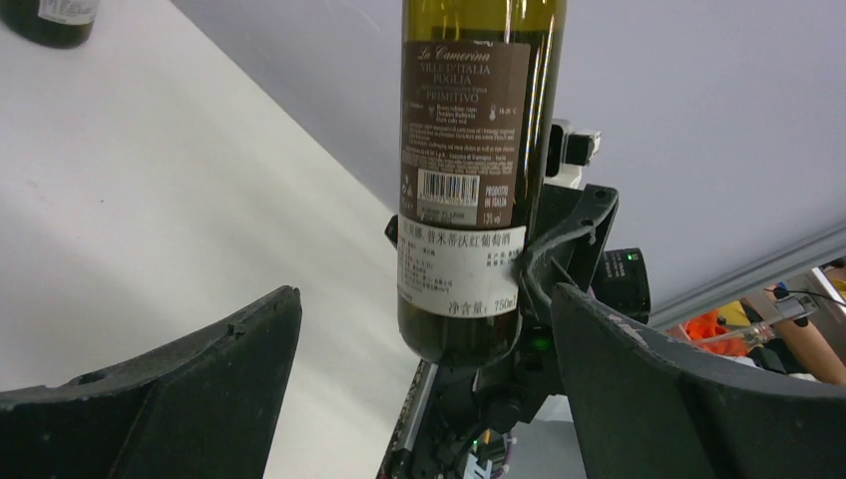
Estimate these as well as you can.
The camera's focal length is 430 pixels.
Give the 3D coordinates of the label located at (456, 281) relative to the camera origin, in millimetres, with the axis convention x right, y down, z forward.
(13, 20, 208)
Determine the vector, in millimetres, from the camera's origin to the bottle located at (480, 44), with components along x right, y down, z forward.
(20, -77, 169)
